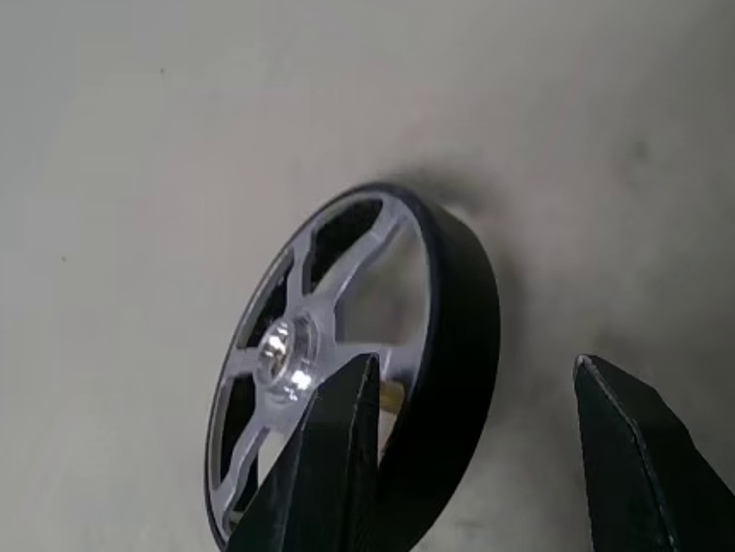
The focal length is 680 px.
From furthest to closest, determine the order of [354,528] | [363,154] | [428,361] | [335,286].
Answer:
[363,154], [335,286], [428,361], [354,528]

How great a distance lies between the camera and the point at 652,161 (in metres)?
0.121

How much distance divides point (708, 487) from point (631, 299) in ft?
0.171

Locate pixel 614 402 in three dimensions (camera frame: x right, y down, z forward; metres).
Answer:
(0.031, 0.016, 0.083)

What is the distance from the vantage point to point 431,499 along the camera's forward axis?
0.102m

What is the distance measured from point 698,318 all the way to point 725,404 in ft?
0.047

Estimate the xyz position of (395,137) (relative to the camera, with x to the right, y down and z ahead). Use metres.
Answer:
(0.007, -0.035, 0.172)

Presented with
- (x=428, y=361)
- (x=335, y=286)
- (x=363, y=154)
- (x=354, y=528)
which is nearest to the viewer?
(x=354, y=528)

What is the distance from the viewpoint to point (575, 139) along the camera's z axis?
133mm

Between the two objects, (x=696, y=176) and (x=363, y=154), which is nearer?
(x=696, y=176)

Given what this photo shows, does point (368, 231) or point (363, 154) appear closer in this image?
point (368, 231)

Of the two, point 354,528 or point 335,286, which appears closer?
point 354,528

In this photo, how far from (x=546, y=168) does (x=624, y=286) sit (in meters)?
0.031

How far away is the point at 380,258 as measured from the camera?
127 mm

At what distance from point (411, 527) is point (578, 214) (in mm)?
67

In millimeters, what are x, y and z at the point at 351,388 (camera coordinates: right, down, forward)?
(-2, 14, 87)

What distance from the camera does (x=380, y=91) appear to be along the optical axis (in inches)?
7.10

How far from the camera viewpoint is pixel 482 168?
0.487 feet

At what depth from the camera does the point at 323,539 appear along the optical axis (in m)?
0.066

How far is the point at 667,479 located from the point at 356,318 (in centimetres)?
7.0

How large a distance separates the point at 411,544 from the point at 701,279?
64 millimetres

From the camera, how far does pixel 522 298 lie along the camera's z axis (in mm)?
134

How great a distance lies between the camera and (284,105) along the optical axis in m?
0.213
